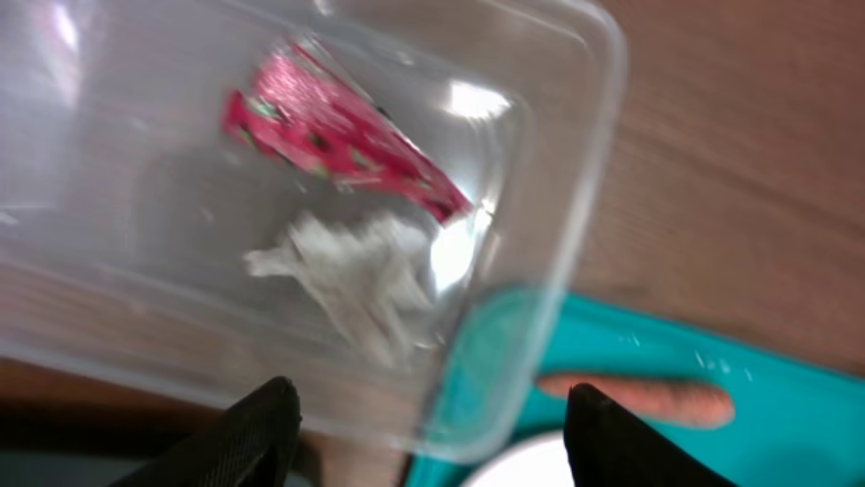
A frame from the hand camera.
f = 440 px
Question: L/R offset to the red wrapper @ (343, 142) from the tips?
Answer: I'd say 45 mm left.

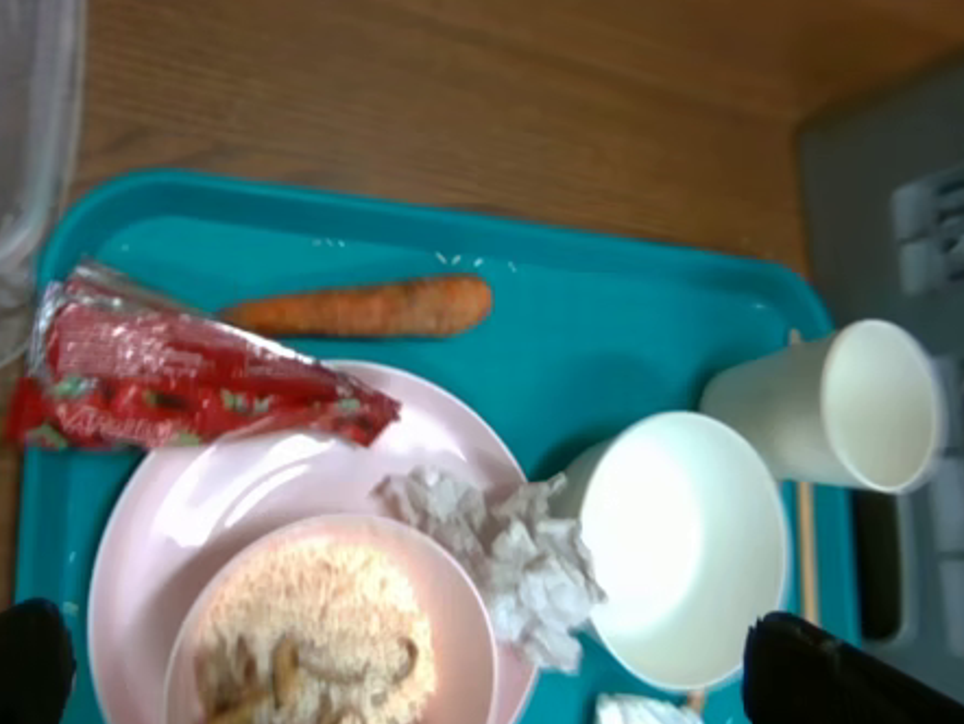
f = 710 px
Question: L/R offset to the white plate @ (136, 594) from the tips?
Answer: I'd say 100 mm left.

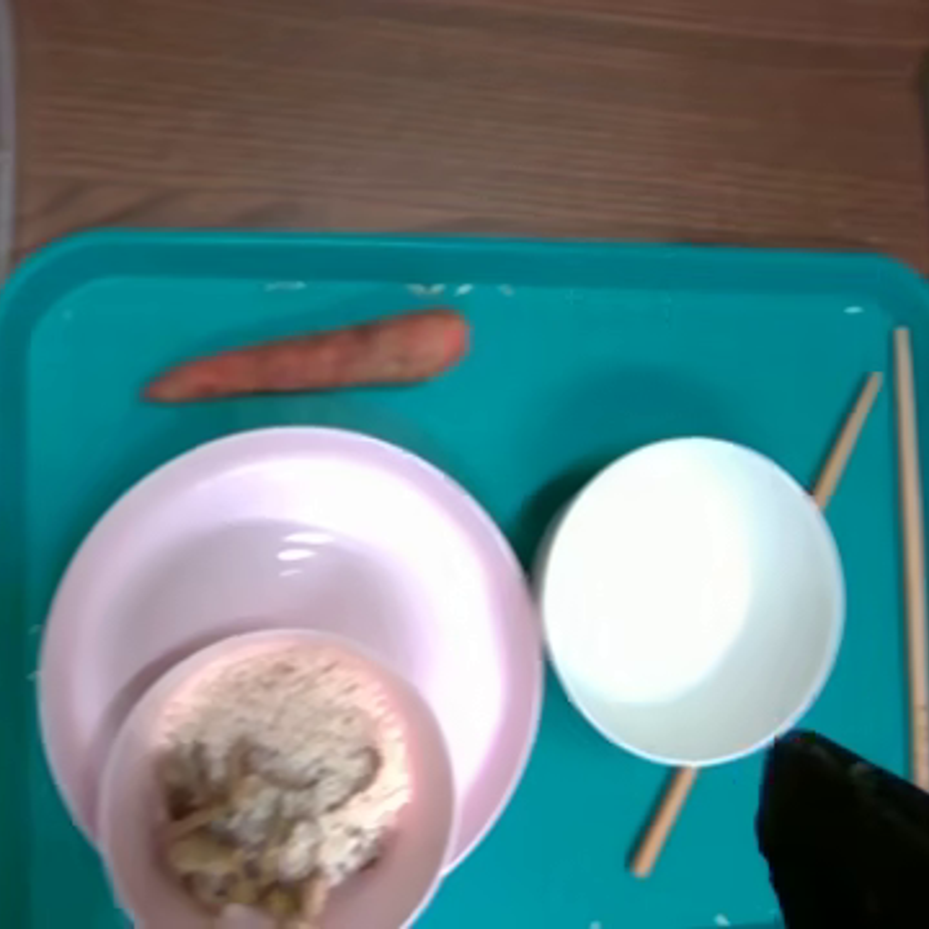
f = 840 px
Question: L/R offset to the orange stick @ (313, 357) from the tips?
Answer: I'd say 18 mm left.

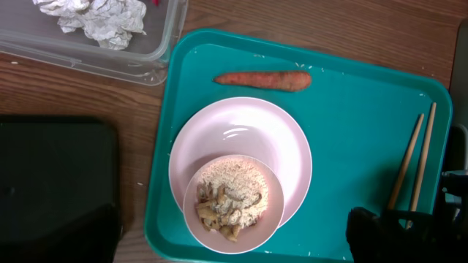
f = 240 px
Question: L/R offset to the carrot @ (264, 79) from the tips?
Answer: I'd say 38 mm right.

